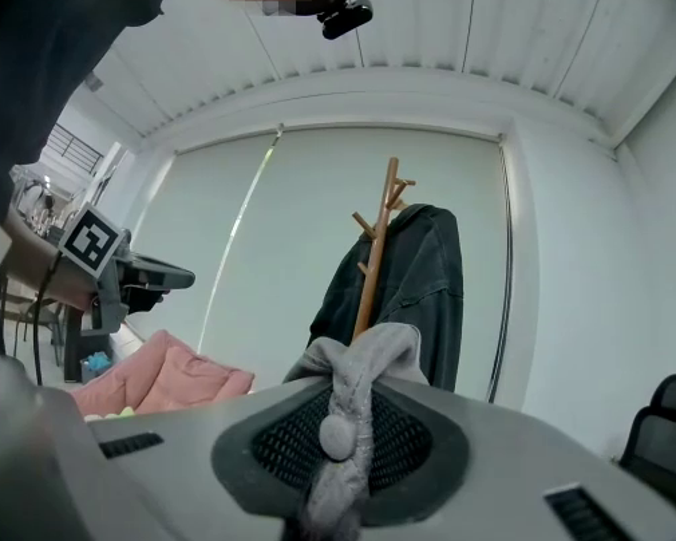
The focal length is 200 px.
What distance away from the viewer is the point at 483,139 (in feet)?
3.664

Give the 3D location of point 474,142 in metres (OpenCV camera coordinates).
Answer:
(0.955, -0.919, 1.135)

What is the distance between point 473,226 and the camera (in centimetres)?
98.8

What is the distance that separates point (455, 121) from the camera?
1.122 meters

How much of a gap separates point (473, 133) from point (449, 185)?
54.6cm

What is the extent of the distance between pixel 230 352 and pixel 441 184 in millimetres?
1664

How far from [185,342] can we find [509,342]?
6.717ft

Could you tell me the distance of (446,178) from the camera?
3.631 ft

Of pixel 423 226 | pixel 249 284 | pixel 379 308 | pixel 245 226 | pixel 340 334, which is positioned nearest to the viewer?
pixel 423 226

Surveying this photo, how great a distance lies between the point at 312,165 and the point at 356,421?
5.132 ft

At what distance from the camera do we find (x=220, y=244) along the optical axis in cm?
141.2

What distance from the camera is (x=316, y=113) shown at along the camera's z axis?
1439 millimetres

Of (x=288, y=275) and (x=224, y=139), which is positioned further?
(x=224, y=139)

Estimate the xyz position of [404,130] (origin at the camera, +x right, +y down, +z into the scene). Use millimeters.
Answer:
(486, -1043, 1296)

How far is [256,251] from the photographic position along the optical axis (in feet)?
4.234

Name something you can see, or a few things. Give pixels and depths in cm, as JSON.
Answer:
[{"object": "coat stand", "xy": [371, 273], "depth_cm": 54.2}]

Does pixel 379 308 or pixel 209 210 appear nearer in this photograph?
pixel 379 308

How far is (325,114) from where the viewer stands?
1426 mm
